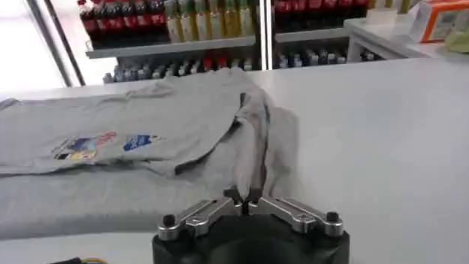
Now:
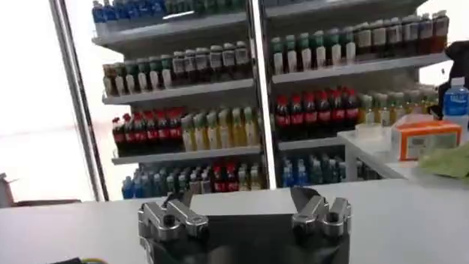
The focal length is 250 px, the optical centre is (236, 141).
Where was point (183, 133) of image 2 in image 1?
[167, 20]
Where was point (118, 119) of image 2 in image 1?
[84, 0]
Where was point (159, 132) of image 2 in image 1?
[138, 19]
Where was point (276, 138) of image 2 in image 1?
[274, 29]
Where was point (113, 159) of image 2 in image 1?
[88, 52]
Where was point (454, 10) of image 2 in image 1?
out of view
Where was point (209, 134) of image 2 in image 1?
[197, 21]
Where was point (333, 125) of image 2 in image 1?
[339, 12]
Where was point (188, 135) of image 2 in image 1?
[173, 22]
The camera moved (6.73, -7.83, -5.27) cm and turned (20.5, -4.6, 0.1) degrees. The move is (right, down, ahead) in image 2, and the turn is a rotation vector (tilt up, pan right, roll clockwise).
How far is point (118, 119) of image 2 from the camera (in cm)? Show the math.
In image 1: (84, 0)
Lens distortion: small
With the camera's turn undone = (84, 0) rotated by (-20.5, 4.6, -0.1) degrees = (126, 105)
Shift in y = 105 - 119 = -14 px
Pixels from centre = 105 - 141 = -36 px
Depth = (focal length · move down - pixels from centre · move ahead) / shift = (250 · (-7.83) - (-36) · (-5.27)) / (-14) = (-1957.5 - 189.72) / (-14) = -2147.22 / (-14) = 153.4 cm
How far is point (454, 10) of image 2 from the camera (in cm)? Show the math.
In image 1: out of view, so can't triangulate
Depth ≈ 153.3 cm
